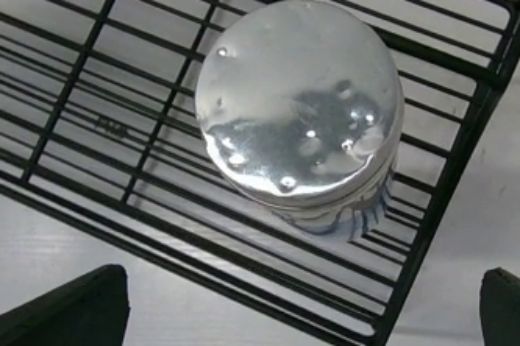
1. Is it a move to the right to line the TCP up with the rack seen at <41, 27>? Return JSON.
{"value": false}
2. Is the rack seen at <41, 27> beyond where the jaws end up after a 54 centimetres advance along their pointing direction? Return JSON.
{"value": false}
